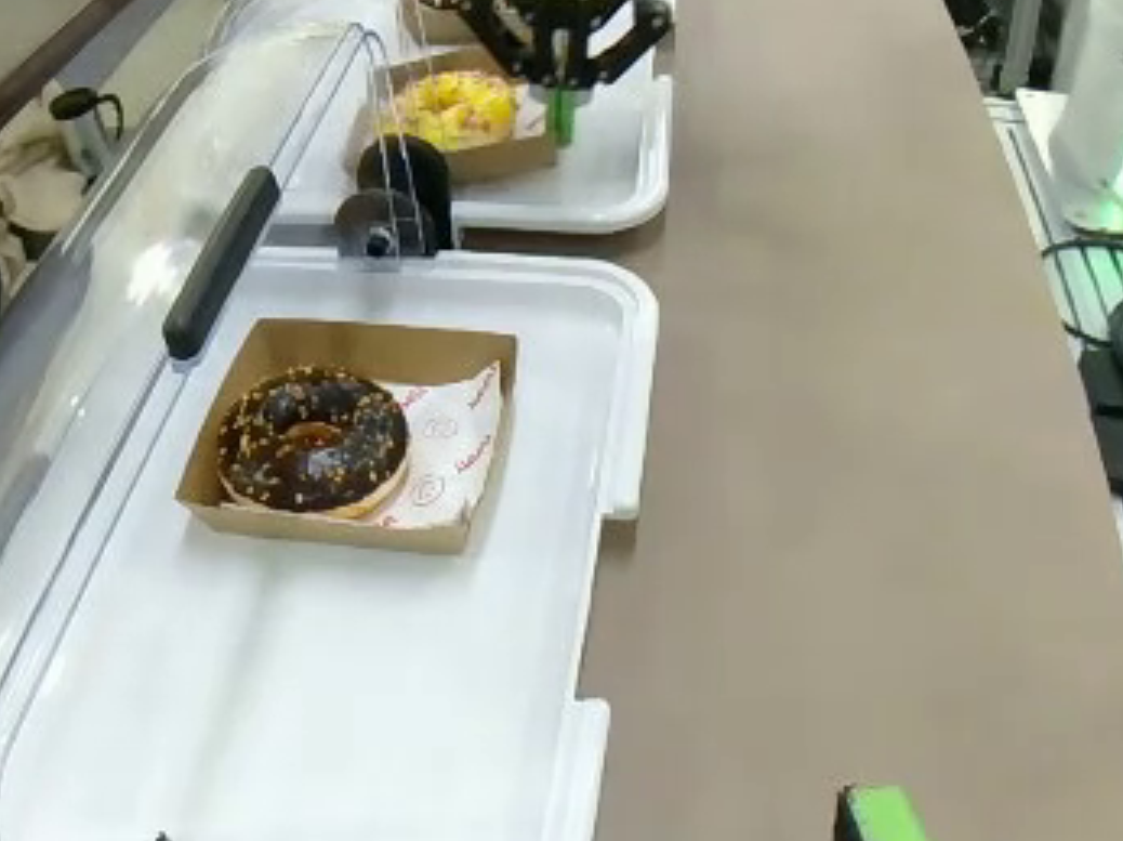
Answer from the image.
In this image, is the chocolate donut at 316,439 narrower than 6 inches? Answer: Yes.
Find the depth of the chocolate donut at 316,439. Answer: 56.0 centimetres.
